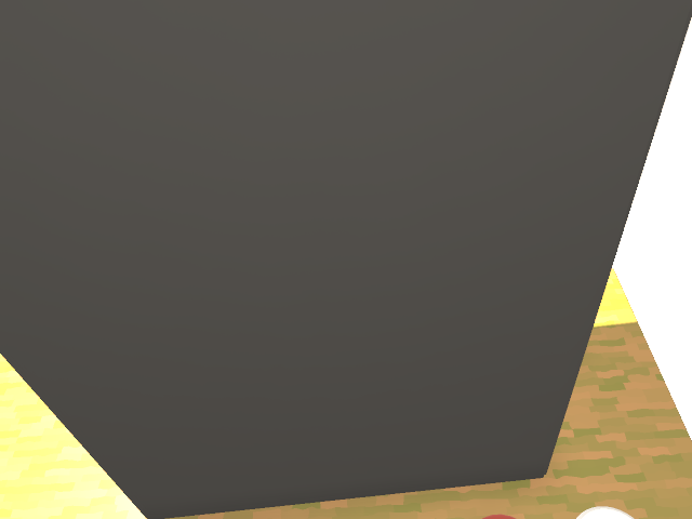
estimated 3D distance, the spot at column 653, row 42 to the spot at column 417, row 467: 50.5 centimeters
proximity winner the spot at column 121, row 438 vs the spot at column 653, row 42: the spot at column 653, row 42
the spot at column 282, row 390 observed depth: 54.4 centimeters
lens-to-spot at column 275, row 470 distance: 65.6 centimeters
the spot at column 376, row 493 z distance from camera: 71.6 centimeters
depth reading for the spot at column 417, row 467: 67.4 centimeters
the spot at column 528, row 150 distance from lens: 37.0 centimeters
